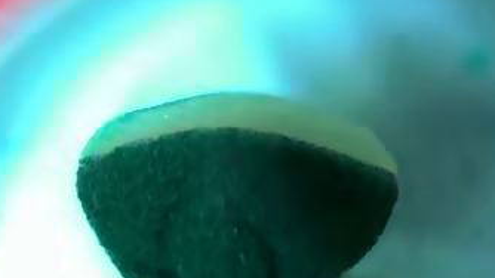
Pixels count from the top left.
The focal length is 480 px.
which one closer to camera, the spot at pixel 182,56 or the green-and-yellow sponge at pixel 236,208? The green-and-yellow sponge at pixel 236,208
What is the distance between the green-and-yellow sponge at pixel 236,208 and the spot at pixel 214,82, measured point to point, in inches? 1.7 inches
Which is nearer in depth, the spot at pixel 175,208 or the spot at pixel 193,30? The spot at pixel 175,208
